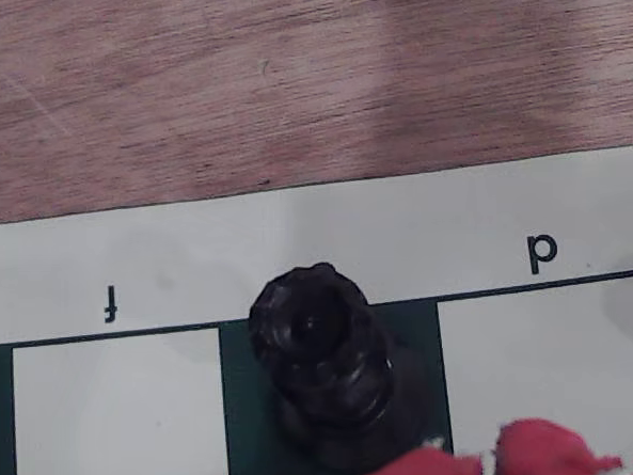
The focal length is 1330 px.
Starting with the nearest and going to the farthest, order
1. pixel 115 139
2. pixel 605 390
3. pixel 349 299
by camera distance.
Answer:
pixel 349 299 < pixel 605 390 < pixel 115 139

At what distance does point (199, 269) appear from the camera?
226 mm

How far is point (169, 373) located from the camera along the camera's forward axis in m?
0.22

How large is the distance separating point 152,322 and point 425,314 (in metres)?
0.05

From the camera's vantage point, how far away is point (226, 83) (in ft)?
0.78

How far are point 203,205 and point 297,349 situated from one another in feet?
0.22

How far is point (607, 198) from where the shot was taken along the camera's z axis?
22.0cm

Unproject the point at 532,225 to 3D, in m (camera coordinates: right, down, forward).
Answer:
(0.036, -0.002, 0.220)

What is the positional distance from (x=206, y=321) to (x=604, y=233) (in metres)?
0.07

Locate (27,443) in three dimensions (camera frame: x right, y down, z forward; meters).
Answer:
(-0.050, 0.036, 0.220)

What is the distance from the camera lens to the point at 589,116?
0.23 m

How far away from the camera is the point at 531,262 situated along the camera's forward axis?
21.8 cm

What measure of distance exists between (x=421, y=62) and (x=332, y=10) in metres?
0.02

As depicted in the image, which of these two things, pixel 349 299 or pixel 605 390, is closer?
pixel 349 299

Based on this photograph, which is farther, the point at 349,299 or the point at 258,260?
the point at 258,260

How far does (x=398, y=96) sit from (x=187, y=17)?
43 mm

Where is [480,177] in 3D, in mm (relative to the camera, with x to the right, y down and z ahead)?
(28, -10, 224)

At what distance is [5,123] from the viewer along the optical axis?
0.24 meters

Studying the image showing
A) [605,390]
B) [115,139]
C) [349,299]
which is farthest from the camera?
[115,139]

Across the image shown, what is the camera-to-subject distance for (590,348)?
0.21m

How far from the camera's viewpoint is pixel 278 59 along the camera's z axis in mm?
238
